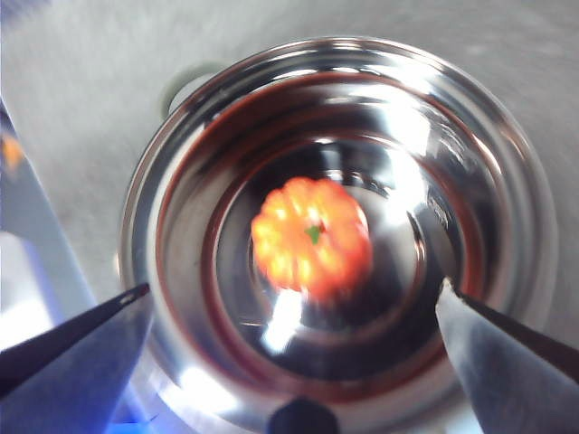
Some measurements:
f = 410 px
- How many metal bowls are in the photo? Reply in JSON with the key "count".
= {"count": 1}
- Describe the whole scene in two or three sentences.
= A small orange pumpkin with a green spot in the middle sits inside a shiny metal bowl on a grey surface. Two gripper fingers reach in from the lower left and lower right, on either side of the bowl. The background is blurry, with some bluish-white shapes at the left edge.
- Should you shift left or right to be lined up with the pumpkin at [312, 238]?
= right
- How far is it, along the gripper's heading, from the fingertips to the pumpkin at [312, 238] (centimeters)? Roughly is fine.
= 13
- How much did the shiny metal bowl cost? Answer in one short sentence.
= I can't tell the bowl's price from the photo.
